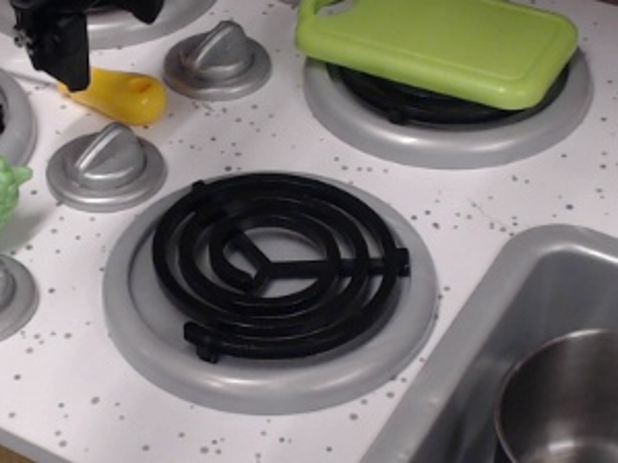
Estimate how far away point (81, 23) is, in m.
0.521
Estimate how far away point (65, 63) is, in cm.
53.1
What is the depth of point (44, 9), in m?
0.514
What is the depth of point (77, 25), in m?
0.519
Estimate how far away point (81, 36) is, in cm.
52.7
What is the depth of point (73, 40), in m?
0.523
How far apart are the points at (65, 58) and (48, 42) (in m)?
0.010
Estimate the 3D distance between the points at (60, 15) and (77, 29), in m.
0.009
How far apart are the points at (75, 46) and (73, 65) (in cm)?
1.0
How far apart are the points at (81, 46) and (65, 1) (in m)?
0.020
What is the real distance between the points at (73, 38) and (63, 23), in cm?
0.8
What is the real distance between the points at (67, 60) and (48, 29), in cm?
1.7
